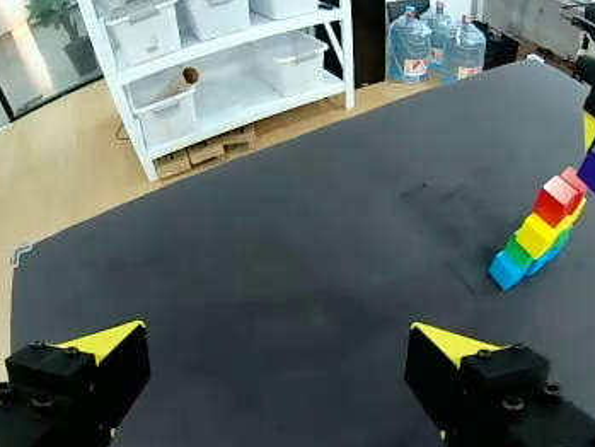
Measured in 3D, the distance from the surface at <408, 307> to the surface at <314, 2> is 5.0 feet.
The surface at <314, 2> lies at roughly 4.6 feet from the camera.
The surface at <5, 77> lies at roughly 6.8 feet from the camera.
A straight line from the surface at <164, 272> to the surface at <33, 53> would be 9.8 feet long.
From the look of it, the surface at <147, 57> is 4.0 feet from the camera.
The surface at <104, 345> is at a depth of 0.3 feet.
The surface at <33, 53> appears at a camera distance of 6.9 feet.
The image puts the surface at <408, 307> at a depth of 1.1 feet.
